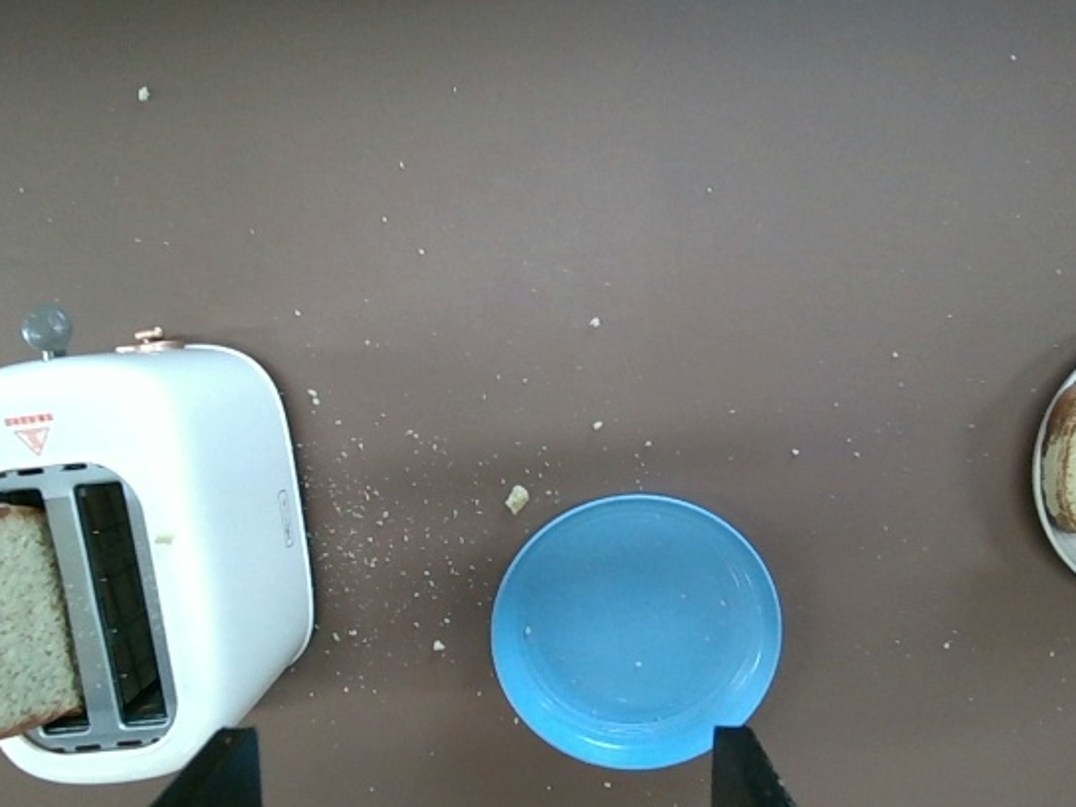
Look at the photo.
> With the blue plate at 639,613 as the reference, is the toaster at 149,445 to its left or right in the image?
left
> To head to the blue plate at 639,613, should the toaster at 149,445 move down or up in the image?
down
> If the robot picked up the toaster at 149,445 and carried it to the blue plate at 639,613, would that object end up farther from the camera or closer to it than where it started?
farther
> Does the blue plate at 639,613 stay within the width that fits between gripper fingers opened to 100 mm? Answer yes or no.
no
